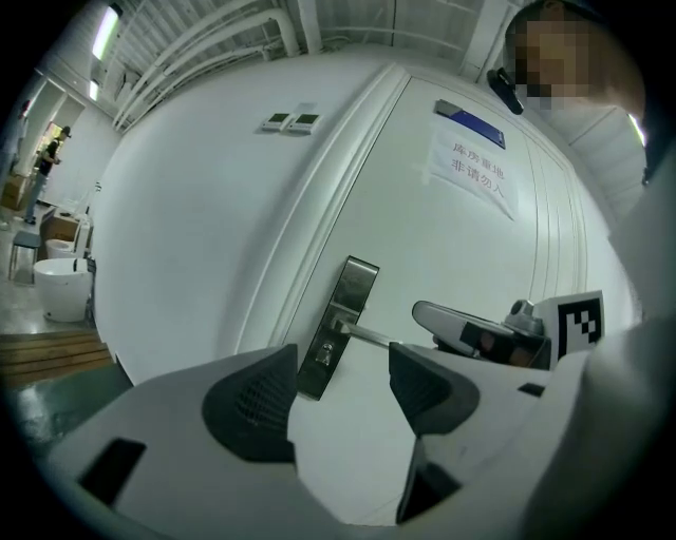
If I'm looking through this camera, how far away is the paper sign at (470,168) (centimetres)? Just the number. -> 32.6
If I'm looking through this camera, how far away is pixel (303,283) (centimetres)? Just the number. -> 33.0
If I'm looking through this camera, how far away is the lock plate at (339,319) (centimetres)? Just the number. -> 30.7
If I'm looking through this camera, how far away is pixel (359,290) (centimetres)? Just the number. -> 31.3
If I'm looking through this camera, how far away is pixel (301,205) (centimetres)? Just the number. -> 32.8
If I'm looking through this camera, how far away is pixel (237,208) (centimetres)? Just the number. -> 36.7
